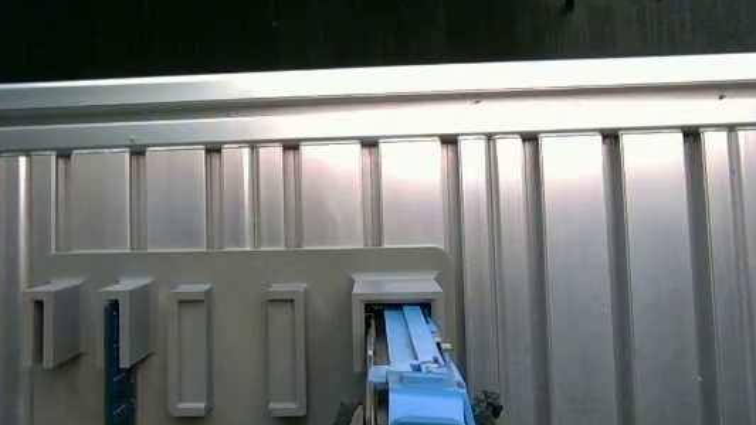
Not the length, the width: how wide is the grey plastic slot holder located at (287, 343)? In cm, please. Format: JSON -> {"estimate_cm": 1.8}
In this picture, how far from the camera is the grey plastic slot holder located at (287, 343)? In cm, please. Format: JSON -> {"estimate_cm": 26.2}
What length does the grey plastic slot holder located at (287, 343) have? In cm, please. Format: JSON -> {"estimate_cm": 6.0}
